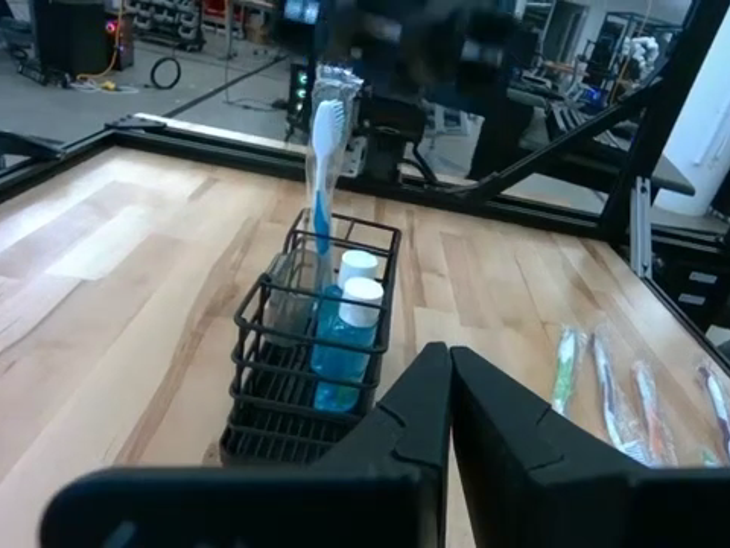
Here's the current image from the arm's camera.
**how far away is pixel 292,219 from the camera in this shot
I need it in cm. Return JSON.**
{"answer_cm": 55.5}

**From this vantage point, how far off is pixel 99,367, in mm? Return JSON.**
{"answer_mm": 319}

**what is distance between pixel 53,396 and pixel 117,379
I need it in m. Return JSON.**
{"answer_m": 0.033}

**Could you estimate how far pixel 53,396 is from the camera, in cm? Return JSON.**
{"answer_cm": 29.3}

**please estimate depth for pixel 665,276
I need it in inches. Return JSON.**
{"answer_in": 23.6}

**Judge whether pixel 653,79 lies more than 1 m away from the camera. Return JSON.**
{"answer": false}

